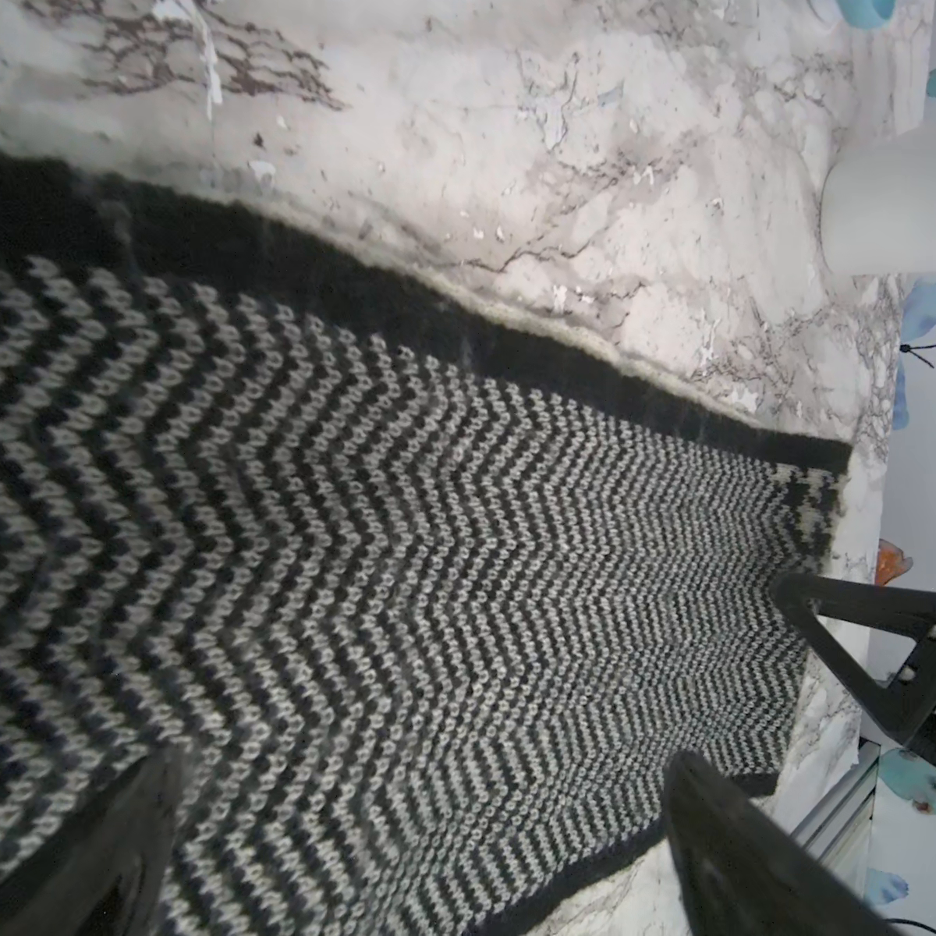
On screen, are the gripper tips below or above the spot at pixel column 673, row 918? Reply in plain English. In the camera image, the gripper tips are above the spot at pixel column 673, row 918.
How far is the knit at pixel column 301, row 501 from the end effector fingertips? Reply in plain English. approx 7 cm
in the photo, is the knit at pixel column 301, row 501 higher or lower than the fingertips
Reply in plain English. In the photo, the knit at pixel column 301, row 501 appears higher than the fingertips.
